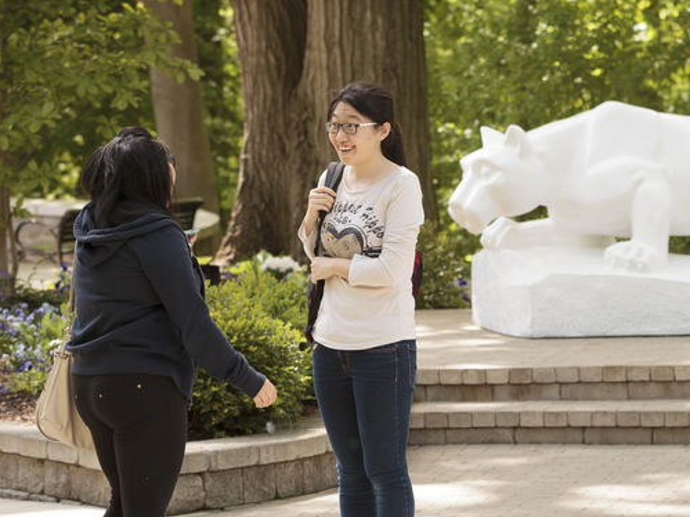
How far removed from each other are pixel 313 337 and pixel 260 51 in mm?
20449

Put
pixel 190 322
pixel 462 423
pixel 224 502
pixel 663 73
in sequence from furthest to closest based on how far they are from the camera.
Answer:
pixel 663 73 → pixel 462 423 → pixel 224 502 → pixel 190 322

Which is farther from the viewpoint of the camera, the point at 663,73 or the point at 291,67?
the point at 663,73

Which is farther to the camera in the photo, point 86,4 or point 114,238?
point 86,4

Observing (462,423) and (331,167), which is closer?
(331,167)

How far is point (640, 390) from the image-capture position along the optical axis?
18511 millimetres

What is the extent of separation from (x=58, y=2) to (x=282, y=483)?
33.7 feet

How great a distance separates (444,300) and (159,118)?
452 inches

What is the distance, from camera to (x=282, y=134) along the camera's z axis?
2968cm

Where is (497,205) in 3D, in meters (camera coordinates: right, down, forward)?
(1.12, -0.39, 21.37)

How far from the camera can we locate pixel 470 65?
1679 inches

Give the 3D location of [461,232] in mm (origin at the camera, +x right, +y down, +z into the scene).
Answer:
(1767, -389, 43988)

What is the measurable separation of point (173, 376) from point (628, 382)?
983cm

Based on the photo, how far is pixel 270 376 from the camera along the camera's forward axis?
1597 cm

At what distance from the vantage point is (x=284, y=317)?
59.1 ft

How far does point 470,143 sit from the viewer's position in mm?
42136

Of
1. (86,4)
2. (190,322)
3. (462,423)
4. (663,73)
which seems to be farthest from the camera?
(663,73)

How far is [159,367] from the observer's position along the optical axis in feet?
29.4

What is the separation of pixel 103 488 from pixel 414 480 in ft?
6.37

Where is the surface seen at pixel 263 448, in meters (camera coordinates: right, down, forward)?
(-0.43, 1.00, 15.16)

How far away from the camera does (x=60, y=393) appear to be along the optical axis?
30.8ft

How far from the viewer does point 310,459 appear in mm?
15740

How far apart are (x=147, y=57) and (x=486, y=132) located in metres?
4.38
